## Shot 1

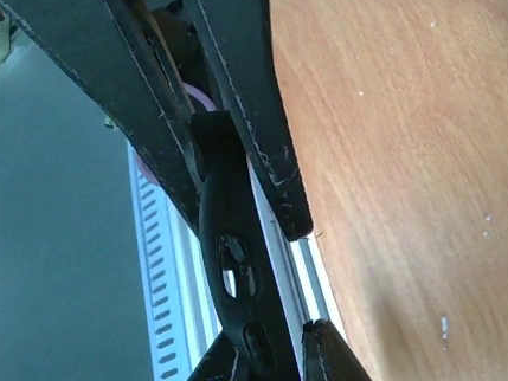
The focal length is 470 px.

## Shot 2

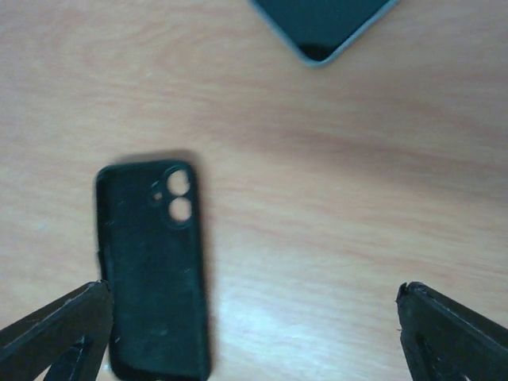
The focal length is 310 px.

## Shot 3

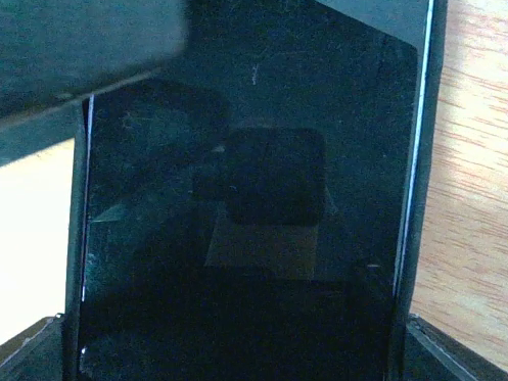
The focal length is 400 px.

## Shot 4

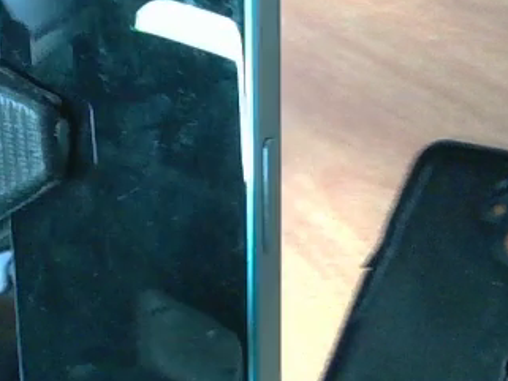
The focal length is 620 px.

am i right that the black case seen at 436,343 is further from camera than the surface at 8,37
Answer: yep
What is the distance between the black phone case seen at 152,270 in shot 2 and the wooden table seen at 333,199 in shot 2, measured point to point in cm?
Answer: 13.0 centimeters
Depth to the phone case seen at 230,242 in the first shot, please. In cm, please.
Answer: 8.1 centimeters
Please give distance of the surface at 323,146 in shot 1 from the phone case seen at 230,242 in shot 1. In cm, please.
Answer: 24.2 centimeters
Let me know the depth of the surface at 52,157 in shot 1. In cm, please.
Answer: 56.7 centimeters
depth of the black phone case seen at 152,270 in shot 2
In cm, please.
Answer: 21.2 centimeters
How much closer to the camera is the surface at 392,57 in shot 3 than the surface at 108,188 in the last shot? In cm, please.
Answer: 2.3 centimeters
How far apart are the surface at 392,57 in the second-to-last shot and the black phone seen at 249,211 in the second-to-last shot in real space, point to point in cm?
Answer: 4.6 centimeters
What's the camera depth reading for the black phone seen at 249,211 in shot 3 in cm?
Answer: 8.9 centimeters
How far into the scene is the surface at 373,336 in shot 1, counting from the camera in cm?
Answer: 26.0 centimeters
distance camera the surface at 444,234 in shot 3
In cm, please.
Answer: 9.8 centimeters
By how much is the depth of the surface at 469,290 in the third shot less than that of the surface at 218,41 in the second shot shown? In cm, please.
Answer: 10.2 centimeters
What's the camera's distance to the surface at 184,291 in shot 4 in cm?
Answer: 10.6 centimeters
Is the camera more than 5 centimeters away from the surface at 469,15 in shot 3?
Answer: yep
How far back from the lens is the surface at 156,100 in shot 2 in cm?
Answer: 21.2 centimeters
